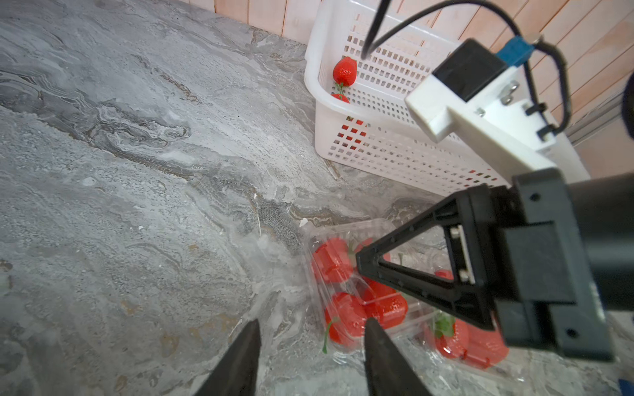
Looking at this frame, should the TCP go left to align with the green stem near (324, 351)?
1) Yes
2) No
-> 2)
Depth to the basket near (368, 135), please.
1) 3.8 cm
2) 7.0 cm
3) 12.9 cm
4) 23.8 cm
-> 4)
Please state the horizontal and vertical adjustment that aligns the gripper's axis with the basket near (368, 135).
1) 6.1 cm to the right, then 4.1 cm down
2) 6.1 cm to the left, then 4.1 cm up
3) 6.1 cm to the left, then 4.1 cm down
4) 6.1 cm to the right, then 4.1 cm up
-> 4)
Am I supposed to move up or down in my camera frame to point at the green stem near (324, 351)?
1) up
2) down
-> 2)
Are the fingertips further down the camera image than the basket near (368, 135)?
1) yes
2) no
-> 1)
